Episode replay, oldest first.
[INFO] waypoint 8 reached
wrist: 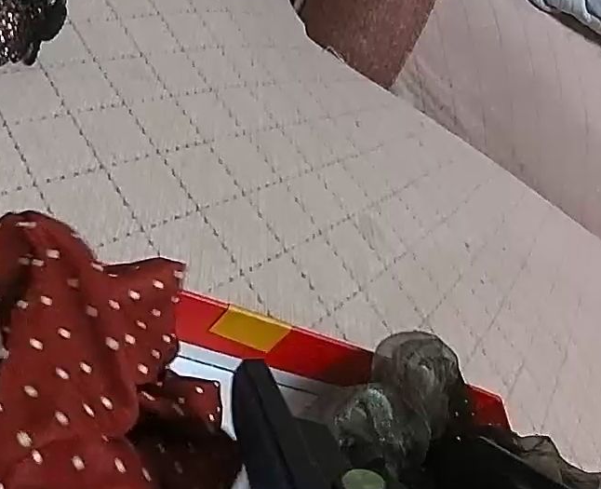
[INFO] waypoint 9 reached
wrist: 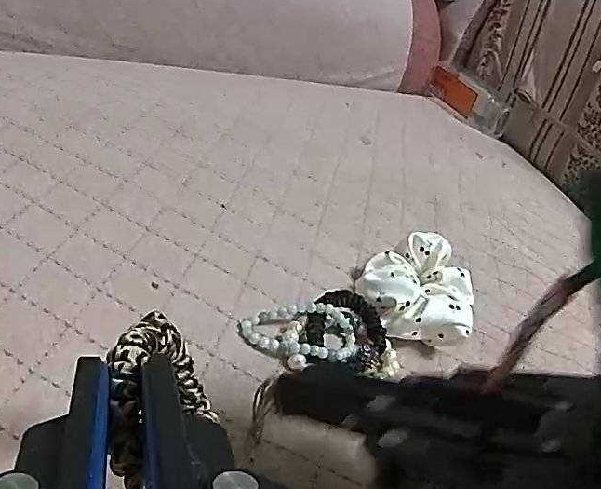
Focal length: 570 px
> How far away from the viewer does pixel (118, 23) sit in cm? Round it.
It's about 57 centimeters away.
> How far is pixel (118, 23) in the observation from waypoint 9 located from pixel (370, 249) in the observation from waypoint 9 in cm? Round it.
Roughly 37 centimeters.
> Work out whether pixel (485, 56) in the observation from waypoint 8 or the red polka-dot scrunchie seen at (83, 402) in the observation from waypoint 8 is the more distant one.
Pixel (485, 56) in the observation from waypoint 8 is the more distant one.
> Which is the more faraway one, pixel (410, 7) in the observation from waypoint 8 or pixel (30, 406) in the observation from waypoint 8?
I'd go with pixel (410, 7) in the observation from waypoint 8.
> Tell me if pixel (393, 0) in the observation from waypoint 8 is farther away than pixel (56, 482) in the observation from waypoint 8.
yes
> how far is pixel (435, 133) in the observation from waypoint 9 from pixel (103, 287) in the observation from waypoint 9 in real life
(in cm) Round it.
The distance is about 55 centimeters.
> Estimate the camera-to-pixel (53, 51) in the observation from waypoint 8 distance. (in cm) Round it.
Depth: 26 centimeters.
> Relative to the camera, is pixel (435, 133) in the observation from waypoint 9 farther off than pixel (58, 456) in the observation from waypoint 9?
yes
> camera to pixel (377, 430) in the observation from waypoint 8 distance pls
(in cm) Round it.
Looks like 17 centimeters.
